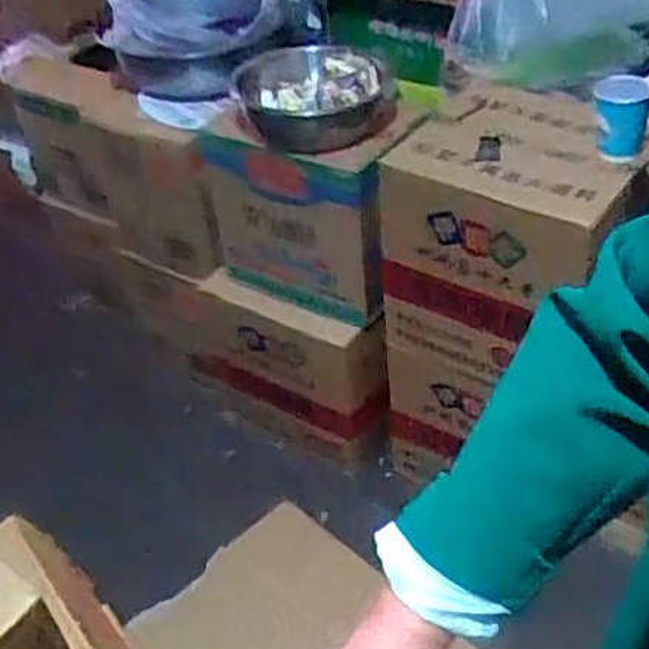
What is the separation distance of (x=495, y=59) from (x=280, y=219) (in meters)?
0.412

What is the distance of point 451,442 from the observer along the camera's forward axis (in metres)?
1.438

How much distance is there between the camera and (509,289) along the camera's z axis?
1170mm

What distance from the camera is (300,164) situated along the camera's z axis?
4.325ft

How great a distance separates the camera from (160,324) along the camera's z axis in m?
1.741

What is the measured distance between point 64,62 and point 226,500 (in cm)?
90.3

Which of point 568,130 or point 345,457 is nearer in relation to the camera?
point 568,130

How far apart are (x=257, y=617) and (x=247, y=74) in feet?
2.879

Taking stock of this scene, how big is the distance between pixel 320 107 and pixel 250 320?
15.84 inches

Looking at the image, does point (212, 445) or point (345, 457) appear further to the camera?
point (212, 445)

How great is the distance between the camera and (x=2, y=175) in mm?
2352

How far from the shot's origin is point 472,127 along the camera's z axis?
120.2 cm

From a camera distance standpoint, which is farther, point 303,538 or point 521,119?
point 303,538

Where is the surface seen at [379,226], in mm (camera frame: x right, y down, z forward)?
(81, -142, 1270)

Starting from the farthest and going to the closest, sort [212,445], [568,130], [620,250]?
[212,445] > [568,130] > [620,250]

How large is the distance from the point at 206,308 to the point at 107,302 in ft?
1.320

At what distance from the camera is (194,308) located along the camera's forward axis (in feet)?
5.349

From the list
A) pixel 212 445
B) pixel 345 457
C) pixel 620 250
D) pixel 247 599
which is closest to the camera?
pixel 620 250

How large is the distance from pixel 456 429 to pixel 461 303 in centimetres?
28.3

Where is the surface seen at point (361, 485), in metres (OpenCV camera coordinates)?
(0.069, 0.302, 1.594)

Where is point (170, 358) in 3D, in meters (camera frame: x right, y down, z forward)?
(-0.312, 0.071, 1.777)

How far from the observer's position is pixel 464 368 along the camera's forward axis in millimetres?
1312

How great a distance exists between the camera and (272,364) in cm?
154.4
